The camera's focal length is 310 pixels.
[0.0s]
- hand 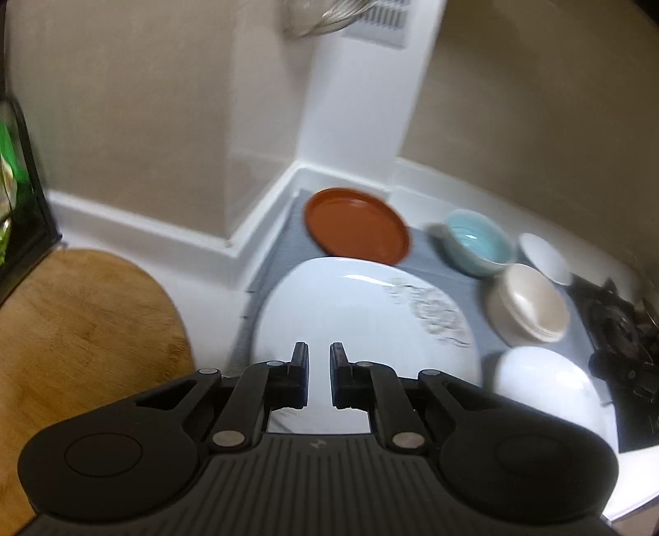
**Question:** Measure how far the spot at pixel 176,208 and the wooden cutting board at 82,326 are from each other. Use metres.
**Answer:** 0.160

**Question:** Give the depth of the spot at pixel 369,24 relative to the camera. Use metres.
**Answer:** 0.300

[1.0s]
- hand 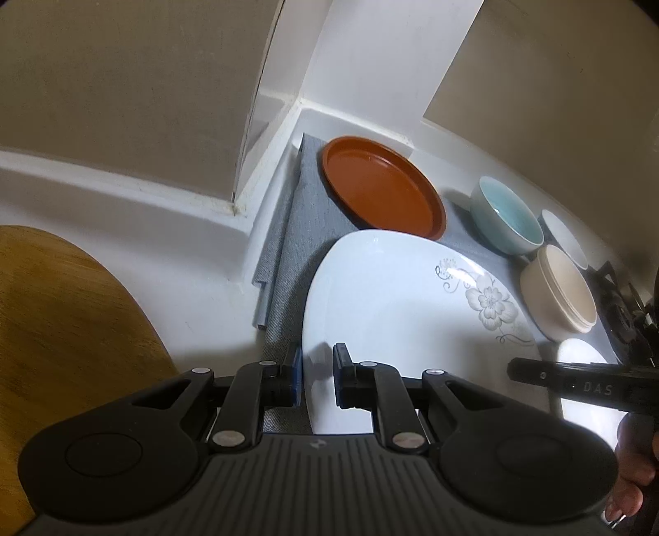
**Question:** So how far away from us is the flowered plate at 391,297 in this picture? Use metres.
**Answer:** 0.214

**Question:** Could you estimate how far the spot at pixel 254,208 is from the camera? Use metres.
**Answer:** 0.175

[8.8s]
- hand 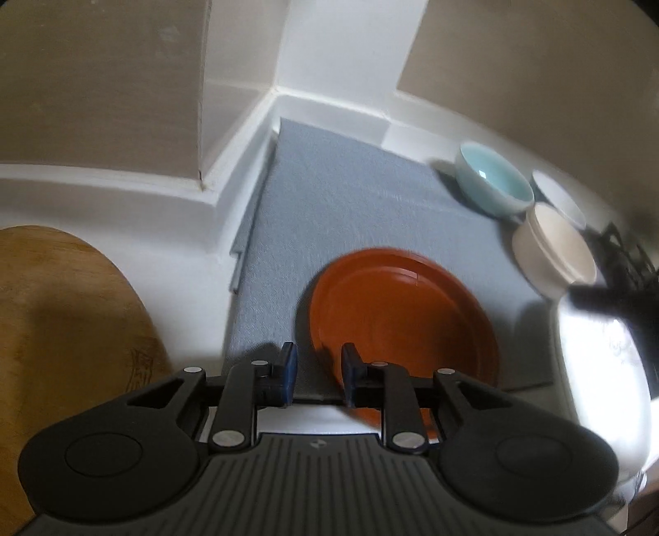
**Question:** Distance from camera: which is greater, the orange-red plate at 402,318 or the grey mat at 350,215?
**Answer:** grey mat

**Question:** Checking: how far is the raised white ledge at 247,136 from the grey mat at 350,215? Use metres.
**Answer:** 0.113

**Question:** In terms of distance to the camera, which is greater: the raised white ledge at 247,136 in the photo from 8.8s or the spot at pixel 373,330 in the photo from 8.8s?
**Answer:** raised white ledge at 247,136 in the photo from 8.8s

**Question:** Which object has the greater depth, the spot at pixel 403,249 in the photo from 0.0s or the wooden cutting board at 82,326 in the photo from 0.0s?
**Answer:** spot at pixel 403,249 in the photo from 0.0s

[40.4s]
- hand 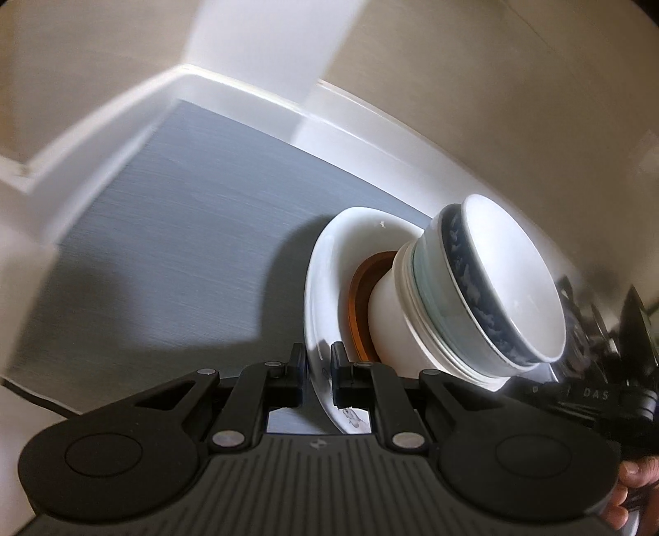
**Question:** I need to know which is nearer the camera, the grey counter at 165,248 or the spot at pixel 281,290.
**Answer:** grey counter at 165,248

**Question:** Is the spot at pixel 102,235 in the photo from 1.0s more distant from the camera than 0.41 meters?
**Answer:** no

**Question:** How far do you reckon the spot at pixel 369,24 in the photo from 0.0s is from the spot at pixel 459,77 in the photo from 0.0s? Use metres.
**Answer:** 0.229

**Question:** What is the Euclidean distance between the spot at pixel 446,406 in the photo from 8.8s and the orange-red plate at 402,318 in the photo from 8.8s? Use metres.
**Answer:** 0.126

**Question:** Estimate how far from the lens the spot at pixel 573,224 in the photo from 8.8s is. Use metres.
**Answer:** 0.313

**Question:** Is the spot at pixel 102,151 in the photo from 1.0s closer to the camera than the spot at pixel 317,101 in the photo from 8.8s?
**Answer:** yes

